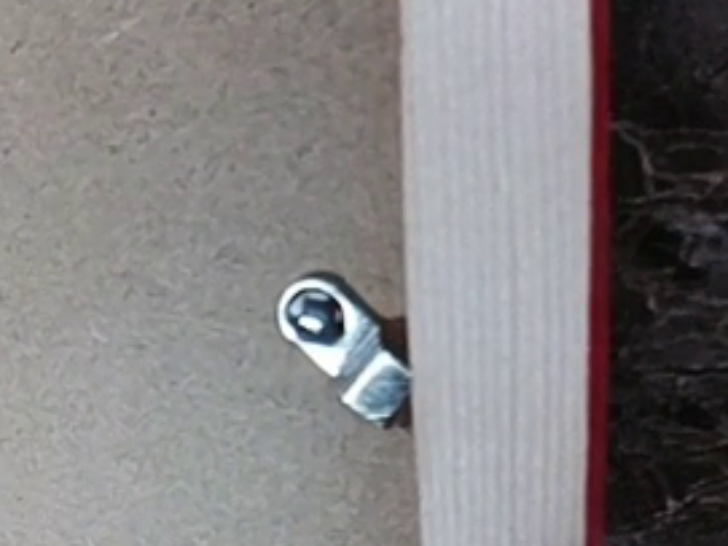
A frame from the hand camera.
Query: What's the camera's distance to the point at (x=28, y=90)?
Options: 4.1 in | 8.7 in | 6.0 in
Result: 4.1 in
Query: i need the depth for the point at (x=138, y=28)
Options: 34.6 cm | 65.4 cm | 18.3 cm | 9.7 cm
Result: 9.7 cm
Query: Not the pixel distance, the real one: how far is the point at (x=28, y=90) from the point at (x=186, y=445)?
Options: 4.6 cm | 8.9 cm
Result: 4.6 cm
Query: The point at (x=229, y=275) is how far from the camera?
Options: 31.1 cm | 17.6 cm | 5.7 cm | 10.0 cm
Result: 10.0 cm
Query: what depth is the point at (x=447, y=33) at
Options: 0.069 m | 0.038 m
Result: 0.069 m
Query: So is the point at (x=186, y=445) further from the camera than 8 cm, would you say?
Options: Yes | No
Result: Yes
